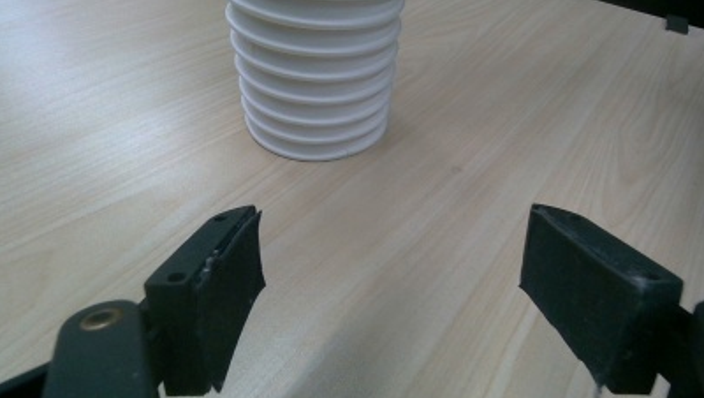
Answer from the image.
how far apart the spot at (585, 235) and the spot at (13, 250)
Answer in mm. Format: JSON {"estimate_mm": 209}
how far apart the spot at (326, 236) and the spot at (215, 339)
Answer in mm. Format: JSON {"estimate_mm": 107}
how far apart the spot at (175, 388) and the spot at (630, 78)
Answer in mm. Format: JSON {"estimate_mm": 391}
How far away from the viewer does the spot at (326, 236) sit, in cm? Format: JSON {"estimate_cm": 17.8}
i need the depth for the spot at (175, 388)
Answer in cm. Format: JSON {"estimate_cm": 6.9}
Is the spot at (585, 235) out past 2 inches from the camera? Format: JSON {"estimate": true}
